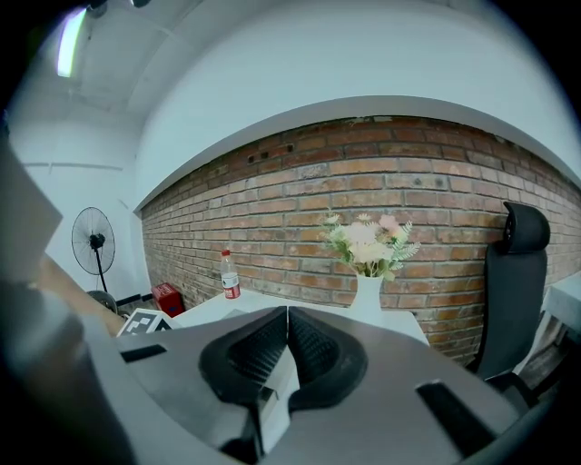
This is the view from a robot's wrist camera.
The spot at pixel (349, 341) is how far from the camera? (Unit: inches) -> 2.3in
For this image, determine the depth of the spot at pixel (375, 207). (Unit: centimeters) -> 39.3cm
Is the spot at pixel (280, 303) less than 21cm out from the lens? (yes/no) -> no
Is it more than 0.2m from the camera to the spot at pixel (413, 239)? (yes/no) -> yes
